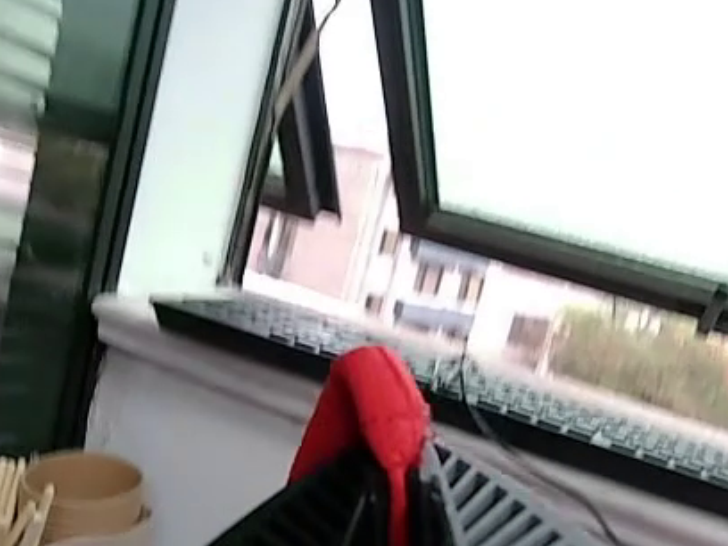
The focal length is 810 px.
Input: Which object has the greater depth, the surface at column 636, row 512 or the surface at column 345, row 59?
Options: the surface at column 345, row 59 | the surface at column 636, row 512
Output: the surface at column 345, row 59
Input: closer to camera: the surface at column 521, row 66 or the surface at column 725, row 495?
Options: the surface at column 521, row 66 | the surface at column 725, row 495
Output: the surface at column 725, row 495
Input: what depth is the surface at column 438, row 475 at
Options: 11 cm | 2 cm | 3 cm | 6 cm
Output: 11 cm
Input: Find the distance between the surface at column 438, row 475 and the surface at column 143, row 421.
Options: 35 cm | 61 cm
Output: 61 cm
